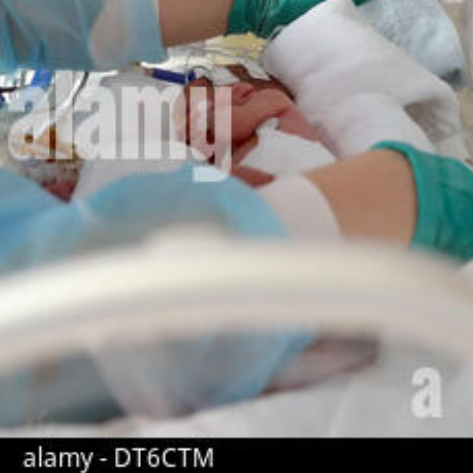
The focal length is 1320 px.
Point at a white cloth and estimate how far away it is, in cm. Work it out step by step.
Location: (360, 83)
Edge pixels: (279, 36), (451, 137)
Span in pixels = √((451 − 279)² + (137 − 36)²) = 199 px
Real span ≈ 17.5 cm
Depth = focal length × real span ÷ span in pixels = 1320 × 17.5 ÷ 199 = 116.1 cm
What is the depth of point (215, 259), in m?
0.64
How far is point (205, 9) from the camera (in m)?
1.25
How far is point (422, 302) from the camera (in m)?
0.64
